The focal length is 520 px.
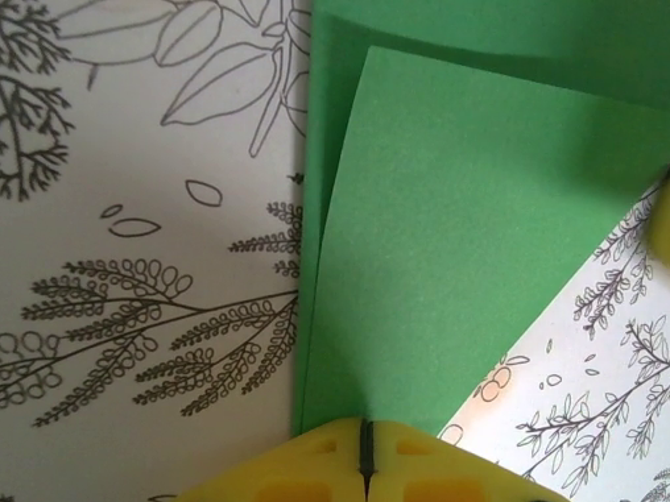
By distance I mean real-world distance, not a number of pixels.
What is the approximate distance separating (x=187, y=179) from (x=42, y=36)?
0.023 metres

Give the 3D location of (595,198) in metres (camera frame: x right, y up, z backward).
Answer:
(0.056, 0.011, -0.108)

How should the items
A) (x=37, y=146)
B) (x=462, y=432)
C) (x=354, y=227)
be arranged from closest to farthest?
(x=37, y=146) < (x=354, y=227) < (x=462, y=432)

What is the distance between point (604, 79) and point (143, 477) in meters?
0.114

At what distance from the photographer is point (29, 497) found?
0.070 m

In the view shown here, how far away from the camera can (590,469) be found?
13.3 cm

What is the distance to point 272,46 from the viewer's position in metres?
0.073

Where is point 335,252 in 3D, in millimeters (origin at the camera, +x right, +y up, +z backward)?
(0, 0, -83)

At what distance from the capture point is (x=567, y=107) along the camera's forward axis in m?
0.099

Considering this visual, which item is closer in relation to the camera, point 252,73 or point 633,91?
point 252,73

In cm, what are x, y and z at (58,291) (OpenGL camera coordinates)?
(-3.5, -0.5, -6.7)

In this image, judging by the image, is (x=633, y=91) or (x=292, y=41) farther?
(x=633, y=91)

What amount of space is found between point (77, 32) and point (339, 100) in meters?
0.035

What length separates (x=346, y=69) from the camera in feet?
0.255

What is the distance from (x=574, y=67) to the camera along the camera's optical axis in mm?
101

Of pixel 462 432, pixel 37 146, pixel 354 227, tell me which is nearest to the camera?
pixel 37 146

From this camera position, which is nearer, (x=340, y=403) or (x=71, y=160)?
(x=71, y=160)

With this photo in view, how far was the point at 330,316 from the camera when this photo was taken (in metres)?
0.085

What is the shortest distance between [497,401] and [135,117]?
0.295ft

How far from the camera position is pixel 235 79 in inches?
2.81

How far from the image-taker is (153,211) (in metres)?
0.070

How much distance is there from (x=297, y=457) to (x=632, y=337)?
0.324 ft
